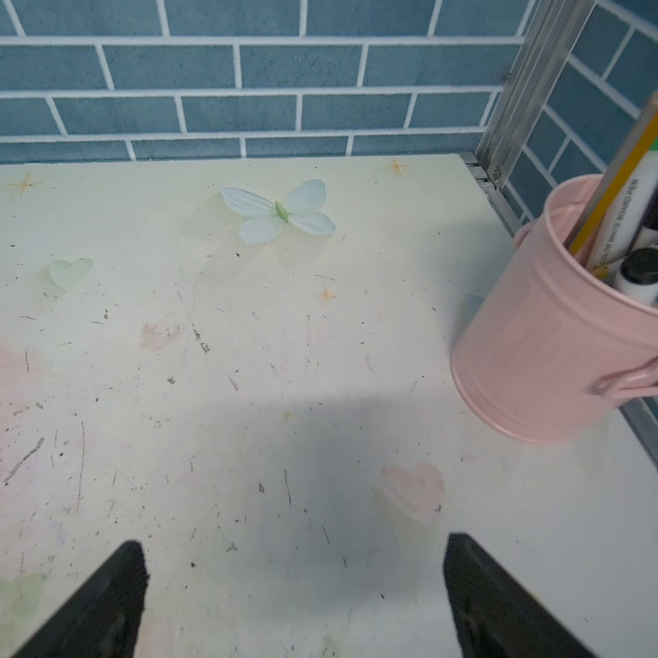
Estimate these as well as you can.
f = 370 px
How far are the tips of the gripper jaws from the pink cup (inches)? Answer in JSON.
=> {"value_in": 6.4}
